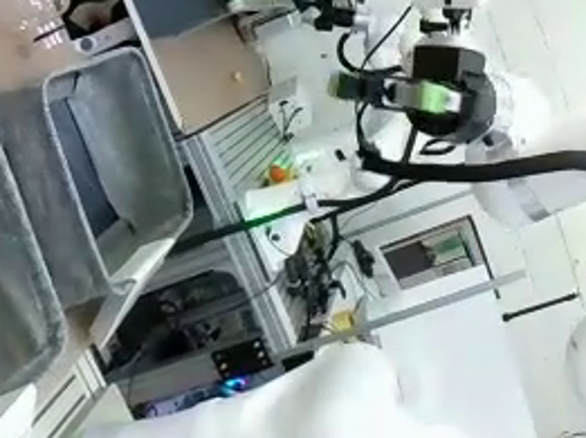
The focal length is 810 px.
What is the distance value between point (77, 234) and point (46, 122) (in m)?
0.11

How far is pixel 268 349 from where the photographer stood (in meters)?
2.14

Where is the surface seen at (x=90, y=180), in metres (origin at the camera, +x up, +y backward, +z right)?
(0.047, -0.948, -0.239)

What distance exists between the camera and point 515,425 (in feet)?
6.08

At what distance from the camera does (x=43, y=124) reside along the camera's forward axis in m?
0.70

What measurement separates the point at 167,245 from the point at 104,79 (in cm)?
22.7

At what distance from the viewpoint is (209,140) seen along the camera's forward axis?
203.8 cm

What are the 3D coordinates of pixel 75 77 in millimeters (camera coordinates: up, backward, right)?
(172, -941, -257)

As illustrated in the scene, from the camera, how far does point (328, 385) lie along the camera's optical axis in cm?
87.2

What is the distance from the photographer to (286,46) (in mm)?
2915

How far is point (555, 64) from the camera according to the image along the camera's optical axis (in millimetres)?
3263

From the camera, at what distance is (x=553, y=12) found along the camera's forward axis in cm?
319.7

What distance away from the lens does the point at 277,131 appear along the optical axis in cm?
272.3

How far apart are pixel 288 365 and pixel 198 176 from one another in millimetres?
572

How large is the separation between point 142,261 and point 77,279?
120 mm

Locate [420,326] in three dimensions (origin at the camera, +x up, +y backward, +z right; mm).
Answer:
(-269, -2031, 326)
